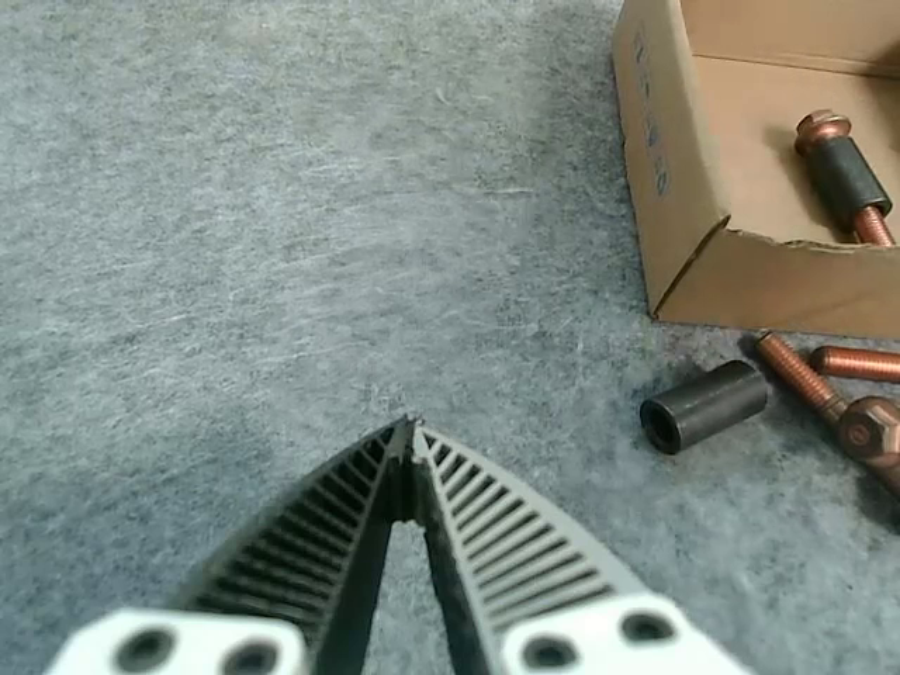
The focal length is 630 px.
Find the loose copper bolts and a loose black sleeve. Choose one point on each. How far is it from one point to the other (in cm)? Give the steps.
Loose copper bolts: at (799, 373), depth ~ 20.3 cm
Loose black sleeve: at (703, 405), depth ~ 18.5 cm
Difference in the image plane ~ 3.8 cm
Depth difference = 20.3 - 18.5 = 1.8 cm
Total distance = sqrt(difference in the image plane**2 + depth difference**2) = sqrt(3.8**2 + 1.8**2) = 4.2 cm
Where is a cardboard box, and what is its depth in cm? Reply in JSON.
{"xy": [663, 183], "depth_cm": 21.5}
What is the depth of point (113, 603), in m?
0.16
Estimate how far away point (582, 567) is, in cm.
8.8
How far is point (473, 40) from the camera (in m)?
0.29
